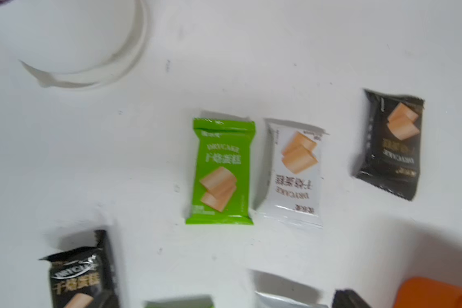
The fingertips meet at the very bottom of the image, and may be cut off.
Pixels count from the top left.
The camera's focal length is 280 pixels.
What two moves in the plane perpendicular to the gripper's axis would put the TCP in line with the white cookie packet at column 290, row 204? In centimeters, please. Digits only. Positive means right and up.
(5.0, -5.0)

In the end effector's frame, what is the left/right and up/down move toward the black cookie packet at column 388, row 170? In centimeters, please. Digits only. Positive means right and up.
(13.5, -3.3)

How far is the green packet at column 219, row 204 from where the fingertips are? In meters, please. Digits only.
0.121

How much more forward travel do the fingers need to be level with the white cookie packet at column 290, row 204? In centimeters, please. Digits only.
11.3

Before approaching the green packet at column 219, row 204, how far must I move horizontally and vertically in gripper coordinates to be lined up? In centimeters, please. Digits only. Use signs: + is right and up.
(-0.6, -4.8)

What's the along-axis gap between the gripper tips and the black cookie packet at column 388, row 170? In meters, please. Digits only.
0.135

